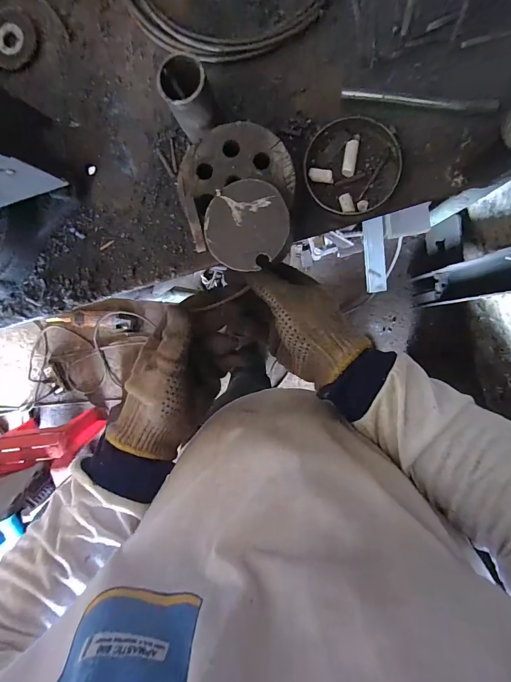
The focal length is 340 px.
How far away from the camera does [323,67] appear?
1.081ft

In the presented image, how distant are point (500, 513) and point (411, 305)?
100.6 cm

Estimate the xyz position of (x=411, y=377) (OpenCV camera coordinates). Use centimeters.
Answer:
(13.2, 3.0, 28.9)

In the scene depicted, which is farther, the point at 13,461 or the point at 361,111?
the point at 13,461

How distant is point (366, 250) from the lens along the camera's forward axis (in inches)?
37.53

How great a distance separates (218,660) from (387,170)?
38.4cm

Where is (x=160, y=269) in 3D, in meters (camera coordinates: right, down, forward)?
(-0.102, -0.077, 0.370)

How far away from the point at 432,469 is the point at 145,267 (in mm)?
334

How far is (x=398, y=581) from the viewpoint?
190mm

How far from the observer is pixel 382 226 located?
0.924m

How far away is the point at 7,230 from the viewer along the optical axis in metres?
0.340

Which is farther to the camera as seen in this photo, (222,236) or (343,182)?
(343,182)

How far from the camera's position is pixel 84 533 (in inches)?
11.38

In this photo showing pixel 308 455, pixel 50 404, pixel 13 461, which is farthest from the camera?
pixel 50 404

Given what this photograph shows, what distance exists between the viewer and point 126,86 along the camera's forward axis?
14.21 inches

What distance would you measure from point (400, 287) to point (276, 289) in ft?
3.207

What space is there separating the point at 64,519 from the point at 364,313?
1.086m

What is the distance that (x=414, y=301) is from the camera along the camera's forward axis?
115.3 centimetres

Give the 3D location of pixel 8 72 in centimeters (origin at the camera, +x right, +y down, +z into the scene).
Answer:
(-26.6, -29.0, 36.7)

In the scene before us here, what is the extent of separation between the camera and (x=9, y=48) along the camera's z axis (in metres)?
0.365

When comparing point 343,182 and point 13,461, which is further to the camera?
point 13,461

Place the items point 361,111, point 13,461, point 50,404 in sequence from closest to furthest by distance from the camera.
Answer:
point 361,111 < point 13,461 < point 50,404

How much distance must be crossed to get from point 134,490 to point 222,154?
12.22 inches
